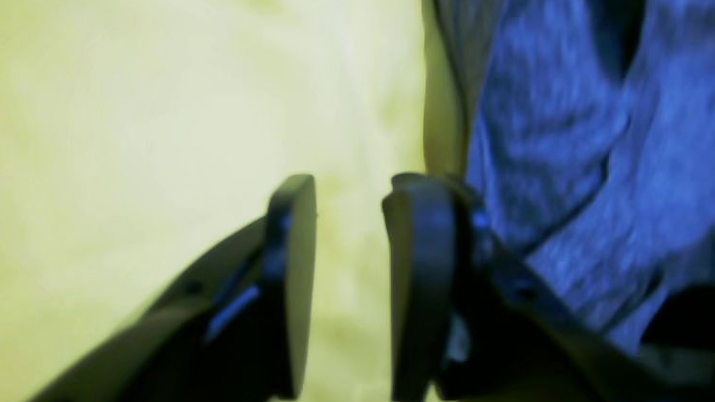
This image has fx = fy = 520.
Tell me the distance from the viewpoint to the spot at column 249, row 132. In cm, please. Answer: 16.4 centimeters
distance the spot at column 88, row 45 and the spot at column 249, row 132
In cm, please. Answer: 4.8 centimeters
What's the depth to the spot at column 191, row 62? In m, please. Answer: 0.158 meters
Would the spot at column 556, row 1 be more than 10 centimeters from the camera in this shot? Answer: yes
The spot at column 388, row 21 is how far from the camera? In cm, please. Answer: 20.2 centimeters
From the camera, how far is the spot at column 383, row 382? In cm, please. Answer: 17.6 centimeters
